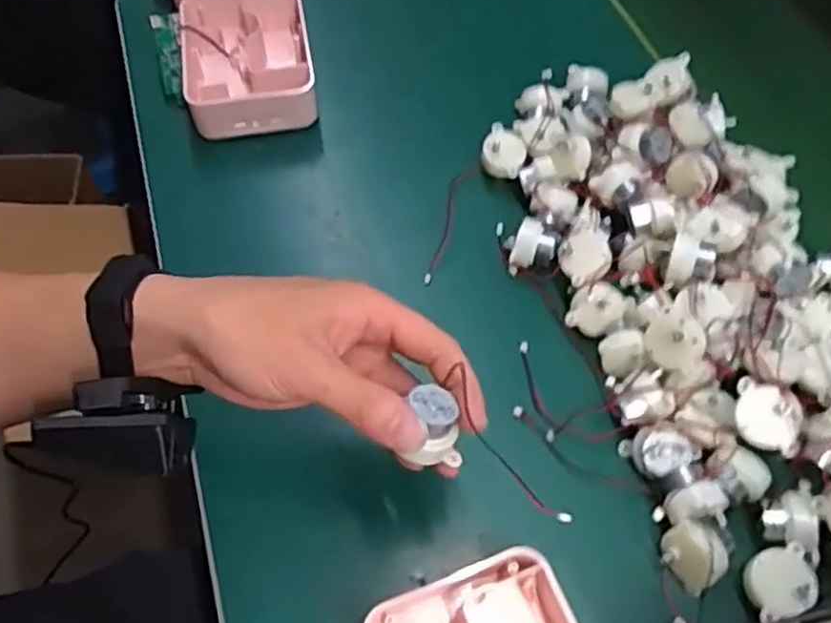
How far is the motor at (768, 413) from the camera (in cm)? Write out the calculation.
Opposite edges: (734, 410), (802, 427)
True size ≈ 3.9 cm
Apparent size = sqrt((802 - 734)^2 + (427 - 410)^2) = 70 px
Focal length ≈ 700 px
Depth = focal length * true size / apparent size = 700 * 3.9 / 70 = 39.0 cm
